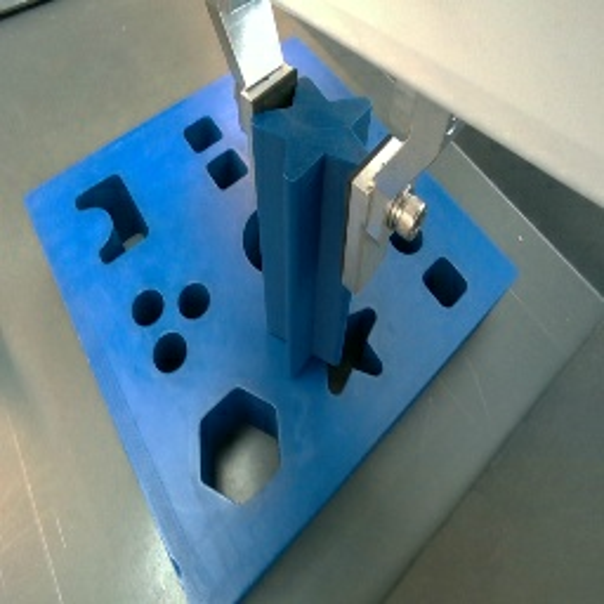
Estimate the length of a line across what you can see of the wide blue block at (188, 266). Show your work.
Physical size ≈ 23.4 cm
Edges: (82, 160), (369, 447)
Size in the image = √((369 − 82)² + (447 − 160)²) = 406 px
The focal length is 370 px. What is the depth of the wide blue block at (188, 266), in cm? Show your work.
Distance from the camera = focal length × physical size ÷ size in the image = 370 × 23.4 ÷ 406 = 21.3 cm
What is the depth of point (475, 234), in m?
0.238
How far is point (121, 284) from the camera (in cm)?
21.5
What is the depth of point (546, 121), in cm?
6.6
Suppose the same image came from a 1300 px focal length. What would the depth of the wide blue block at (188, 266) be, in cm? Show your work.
Distance from the camera = focal length × physical size ÷ size in the image = 1300 × 23.4 ÷ 406 = 74.9 cm
